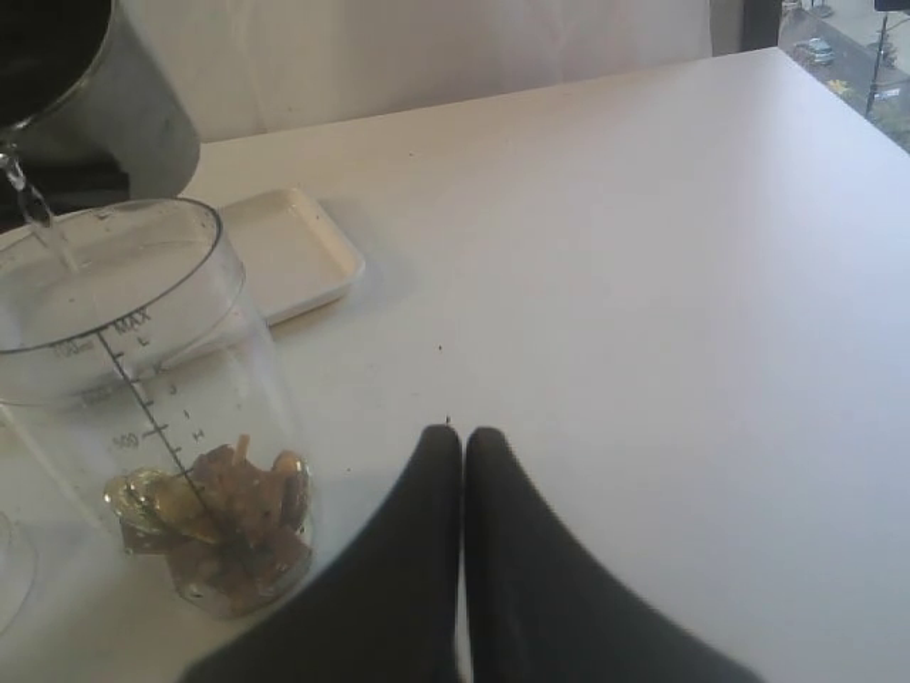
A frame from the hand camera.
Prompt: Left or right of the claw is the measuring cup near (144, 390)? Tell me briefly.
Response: Confirmed: left.

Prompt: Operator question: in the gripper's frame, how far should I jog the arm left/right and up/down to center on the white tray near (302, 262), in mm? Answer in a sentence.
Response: The in-plane displacement from the gripper axis to the white tray near (302, 262) amounts to 107 mm left and 73 mm down.

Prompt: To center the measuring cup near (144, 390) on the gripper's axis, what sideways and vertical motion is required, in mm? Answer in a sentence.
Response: Move the gripper 91 mm left and 21 mm down.

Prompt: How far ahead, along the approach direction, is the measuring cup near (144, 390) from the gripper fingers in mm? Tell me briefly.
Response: Roughly 86 mm ahead of the tips.

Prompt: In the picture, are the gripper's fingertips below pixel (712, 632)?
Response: No.

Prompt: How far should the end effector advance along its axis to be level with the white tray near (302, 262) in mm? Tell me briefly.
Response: 392 mm from the fingertips.

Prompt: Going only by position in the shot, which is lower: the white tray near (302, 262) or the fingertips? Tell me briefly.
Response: In the shot, the fingertips appear lower than the white tray near (302, 262).

